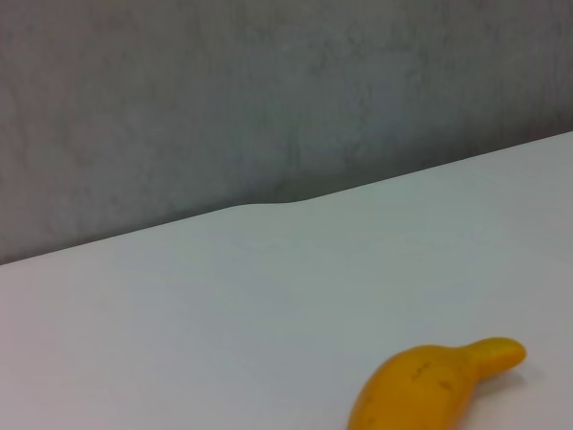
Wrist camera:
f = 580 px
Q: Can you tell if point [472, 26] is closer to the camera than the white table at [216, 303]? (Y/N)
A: N.
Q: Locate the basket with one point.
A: I don't see any basket in this image.
